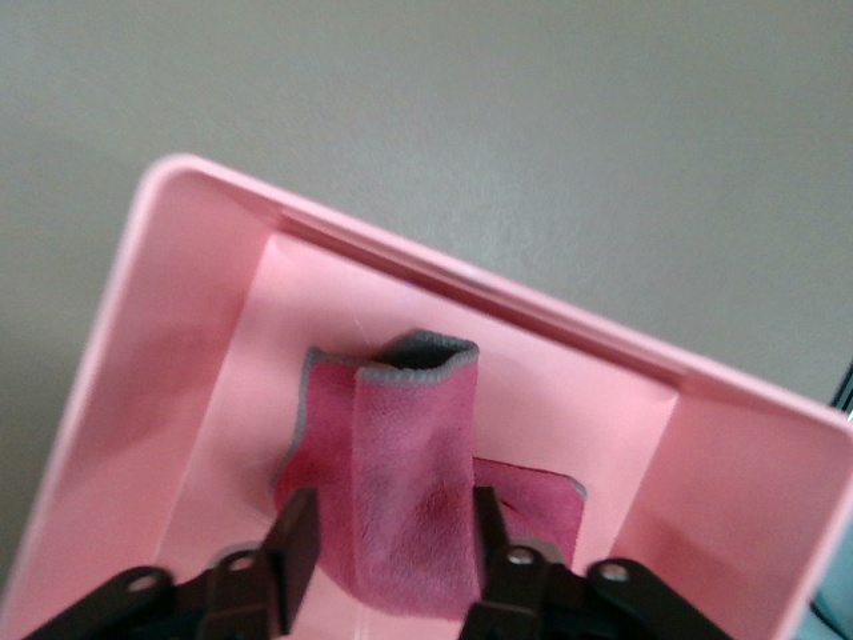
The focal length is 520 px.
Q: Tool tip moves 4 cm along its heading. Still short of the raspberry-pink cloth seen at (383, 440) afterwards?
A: no
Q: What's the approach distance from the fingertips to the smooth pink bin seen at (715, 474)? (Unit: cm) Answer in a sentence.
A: Only counting the approach direction, the smooth pink bin seen at (715, 474) is forward of the fingertip plane by 5.3 cm.
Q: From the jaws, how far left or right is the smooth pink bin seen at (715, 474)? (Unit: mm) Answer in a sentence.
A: Taken left-right from the claw, the smooth pink bin seen at (715, 474) is located 134 mm to the right.
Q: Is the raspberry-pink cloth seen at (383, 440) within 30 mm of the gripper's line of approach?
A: yes
